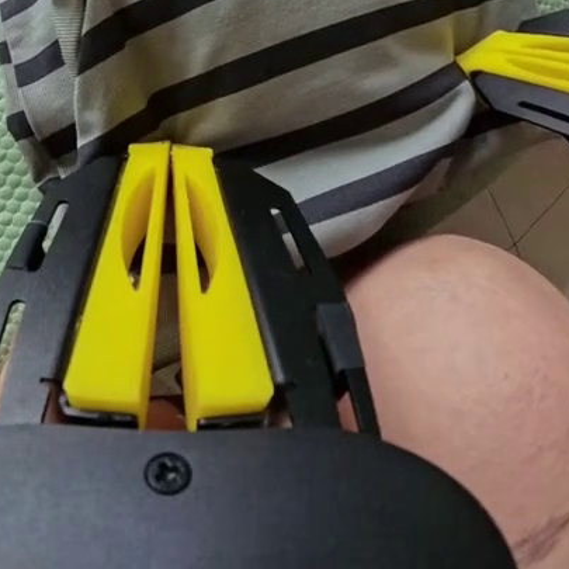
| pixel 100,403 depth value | 6.5 centimetres |
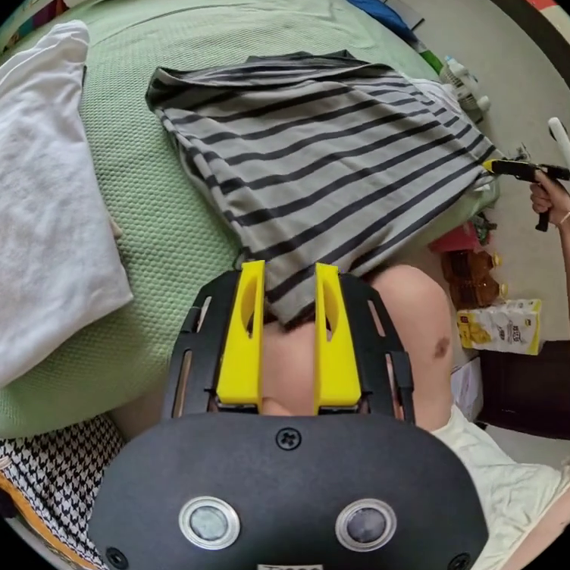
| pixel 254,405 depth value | 6.4 centimetres |
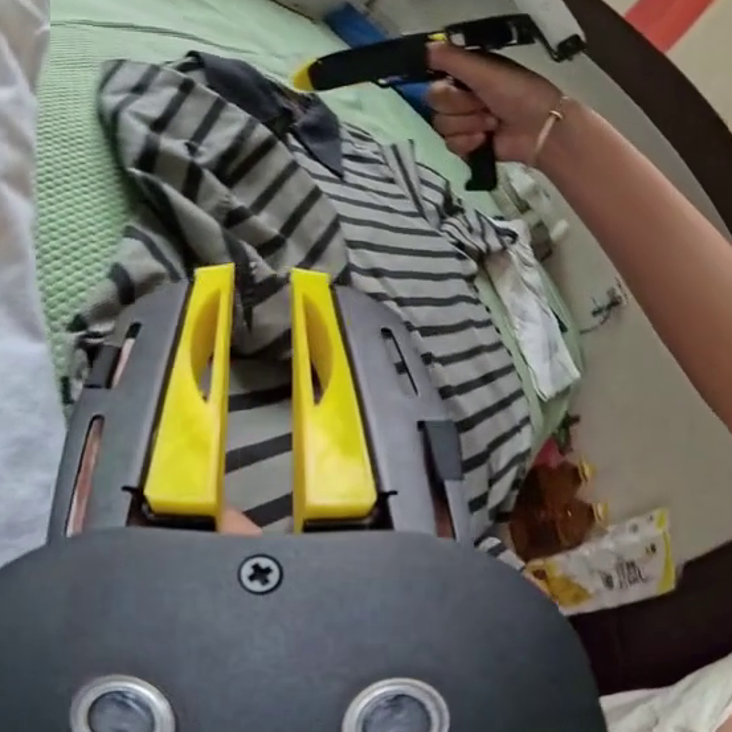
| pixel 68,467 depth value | 5.8 centimetres |
